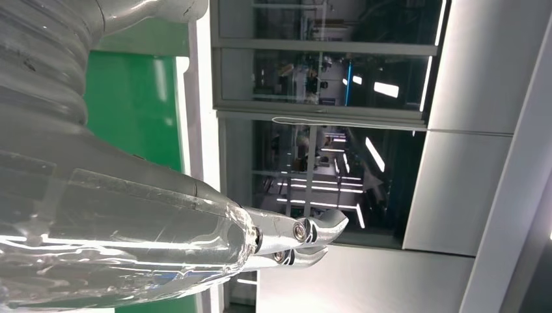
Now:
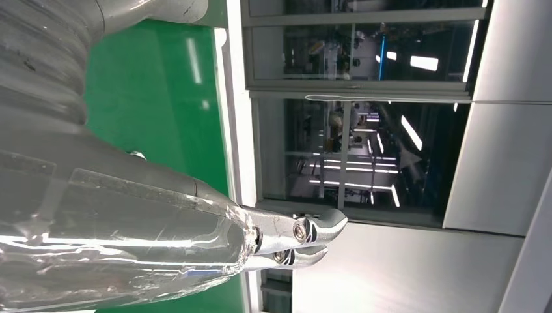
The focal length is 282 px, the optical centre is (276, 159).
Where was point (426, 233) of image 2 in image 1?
[388, 253]
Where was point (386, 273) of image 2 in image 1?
[350, 294]
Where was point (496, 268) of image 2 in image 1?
[451, 286]
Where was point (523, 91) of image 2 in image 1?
[471, 122]
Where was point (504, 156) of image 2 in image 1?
[456, 181]
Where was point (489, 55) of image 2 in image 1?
[441, 87]
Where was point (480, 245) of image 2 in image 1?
[436, 265]
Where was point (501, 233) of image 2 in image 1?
[454, 252]
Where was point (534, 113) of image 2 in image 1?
[480, 142]
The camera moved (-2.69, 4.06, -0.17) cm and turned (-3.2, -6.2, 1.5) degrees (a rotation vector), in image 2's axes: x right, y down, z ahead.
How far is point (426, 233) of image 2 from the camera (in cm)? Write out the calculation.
Same point in image 1: (388, 253)
Lens distortion: small
Corrected for the turn = (388, 253) rotated by (3.2, 6.2, -1.5) degrees = (425, 237)
Parallax in y = 237 − 233 = 4 px, too small to triangulate
Depth by eye ≈ 290.4 cm
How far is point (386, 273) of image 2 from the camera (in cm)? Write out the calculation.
Same point in image 1: (350, 294)
Lens distortion: small
Corrected for the turn = (350, 294) rotated by (3.2, 6.2, -1.5) degrees = (385, 277)
Parallax in y = 277 − 273 = 4 px, too small to triangulate
Depth by eye ≈ 314.1 cm
